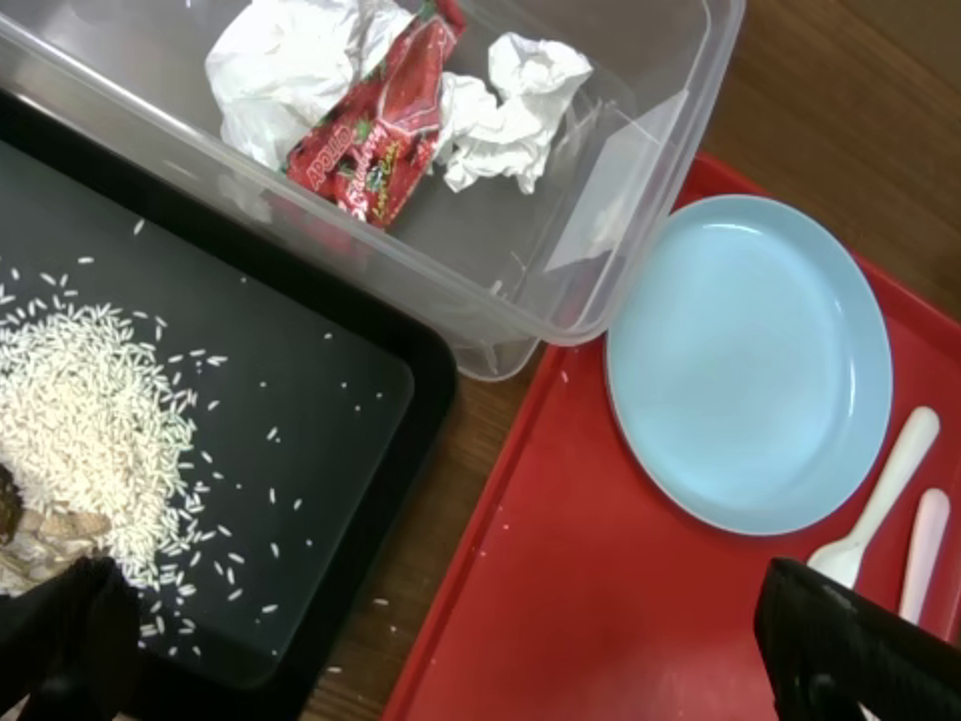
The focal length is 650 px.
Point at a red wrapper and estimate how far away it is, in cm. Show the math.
Position in the image: (359, 161)
Edge pixels: (363, 81), (435, 147)
Apparent size = sqrt((435 - 363)^2 + (147 - 81)^2) = 98 px
Actual size ≈ 4.4 cm
Distance = focal length * actual size / apparent size = 650 * 4.4 / 98 = 29.2 cm
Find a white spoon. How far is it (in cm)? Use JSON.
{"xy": [835, 559], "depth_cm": 36.1}
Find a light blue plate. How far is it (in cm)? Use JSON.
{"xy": [747, 339], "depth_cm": 37.0}
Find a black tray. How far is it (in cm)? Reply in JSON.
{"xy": [337, 373], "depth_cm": 30.9}
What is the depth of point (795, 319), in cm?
38.0
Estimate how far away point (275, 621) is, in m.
0.290
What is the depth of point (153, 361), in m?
0.287
